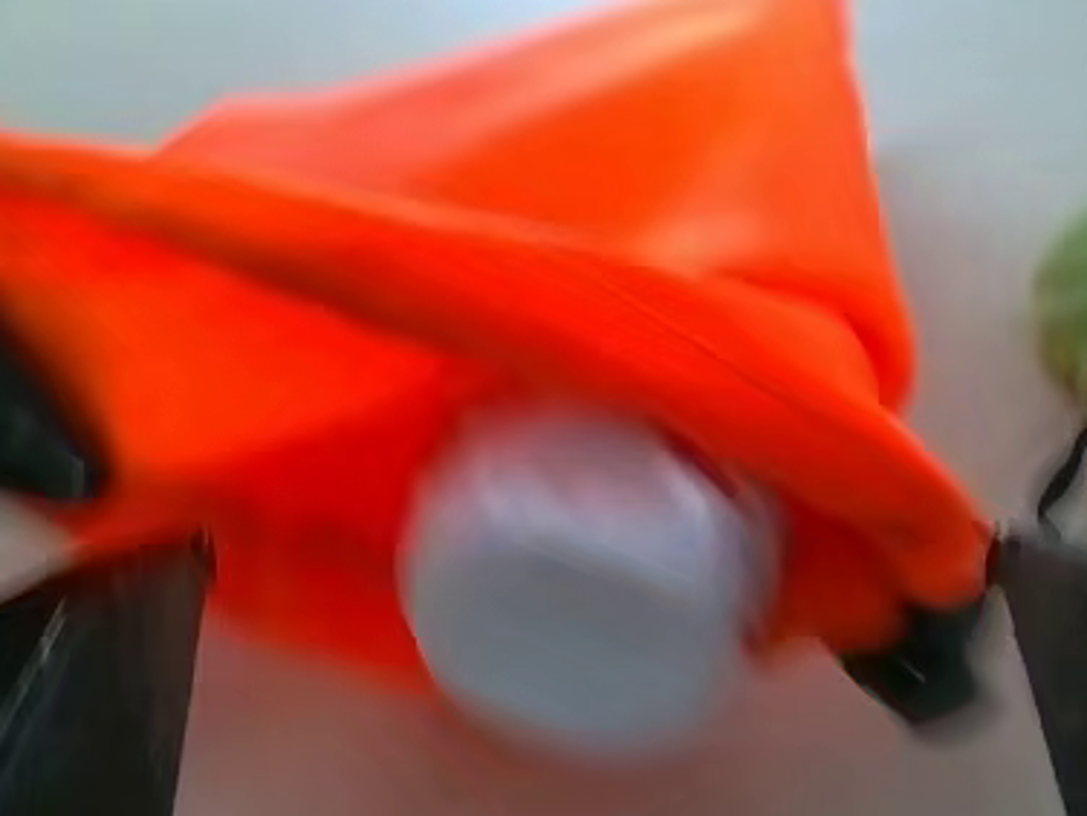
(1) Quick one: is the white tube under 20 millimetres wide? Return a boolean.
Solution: false
